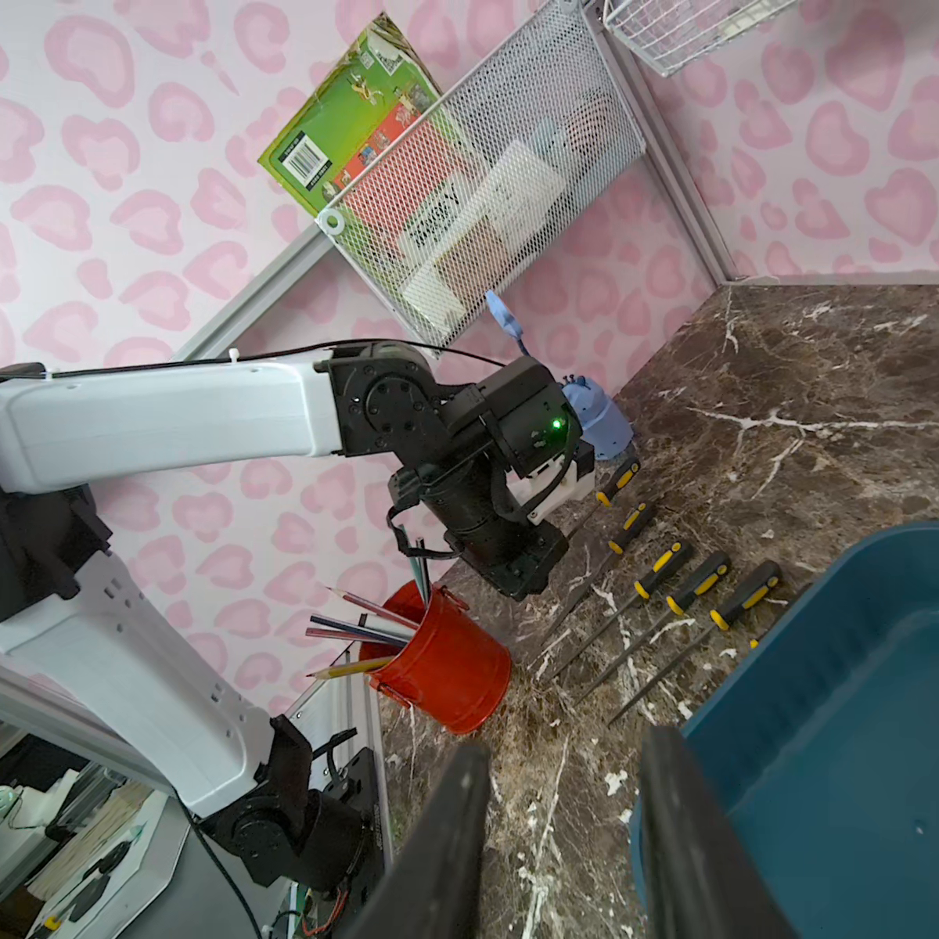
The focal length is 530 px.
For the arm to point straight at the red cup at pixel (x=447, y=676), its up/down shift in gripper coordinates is 0.28 m down.
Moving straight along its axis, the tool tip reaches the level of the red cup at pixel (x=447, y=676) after 0.29 m.
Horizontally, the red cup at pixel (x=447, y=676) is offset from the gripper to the left.
